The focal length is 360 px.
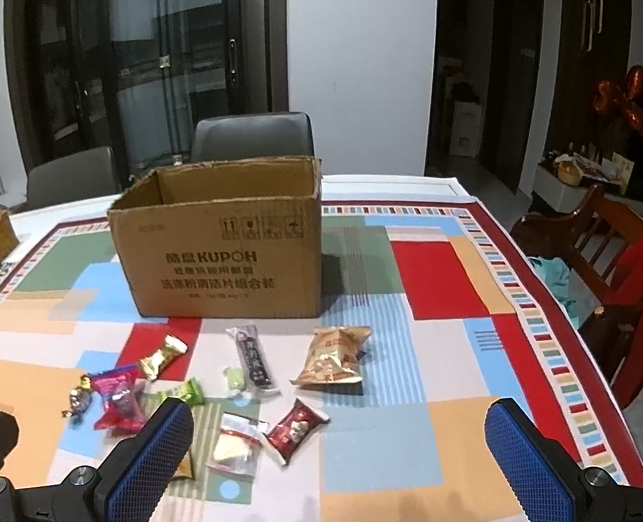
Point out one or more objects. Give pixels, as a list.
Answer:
- clear packet [236, 445]

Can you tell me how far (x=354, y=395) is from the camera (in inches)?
12.62

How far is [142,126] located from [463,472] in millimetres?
1856

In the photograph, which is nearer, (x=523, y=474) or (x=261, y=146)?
(x=523, y=474)

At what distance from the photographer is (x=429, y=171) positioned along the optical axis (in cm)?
286.5

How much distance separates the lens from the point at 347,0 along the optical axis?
3.703 ft

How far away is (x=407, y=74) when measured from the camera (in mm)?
1294

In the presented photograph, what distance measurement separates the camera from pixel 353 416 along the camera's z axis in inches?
11.85

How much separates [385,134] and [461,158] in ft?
7.690

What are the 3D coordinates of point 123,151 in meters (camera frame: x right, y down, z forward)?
(-1.027, -0.588, 1.588)

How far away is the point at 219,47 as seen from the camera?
1.336 meters

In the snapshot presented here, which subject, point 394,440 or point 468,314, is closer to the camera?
point 394,440

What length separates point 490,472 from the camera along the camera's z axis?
0.783 ft

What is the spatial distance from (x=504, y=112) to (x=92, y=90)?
3.191 metres

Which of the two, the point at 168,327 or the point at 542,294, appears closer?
the point at 168,327

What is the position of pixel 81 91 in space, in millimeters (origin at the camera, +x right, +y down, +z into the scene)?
(-1268, -927, 1416)

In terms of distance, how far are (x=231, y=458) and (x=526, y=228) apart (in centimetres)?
77.7

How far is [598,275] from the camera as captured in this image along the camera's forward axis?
0.642m
